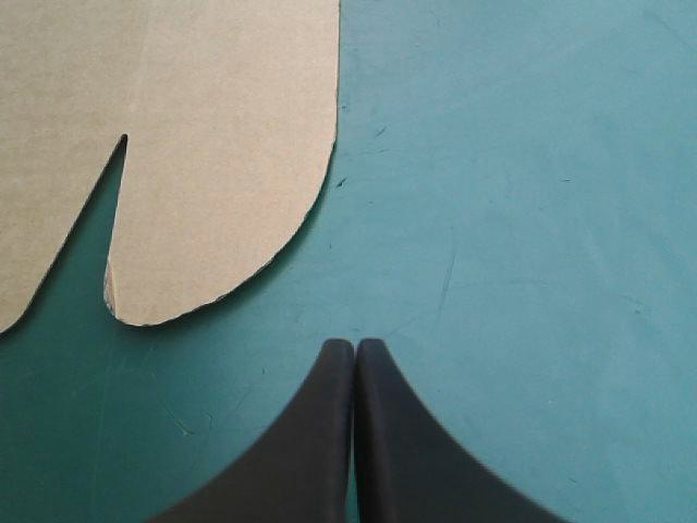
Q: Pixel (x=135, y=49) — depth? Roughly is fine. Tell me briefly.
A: The distance between the lens and pixel (x=135, y=49) is 28 cm.
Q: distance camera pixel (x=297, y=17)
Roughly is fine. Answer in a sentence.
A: The distance between the camera and pixel (x=297, y=17) comes out to 28 cm.
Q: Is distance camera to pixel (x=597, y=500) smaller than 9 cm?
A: No
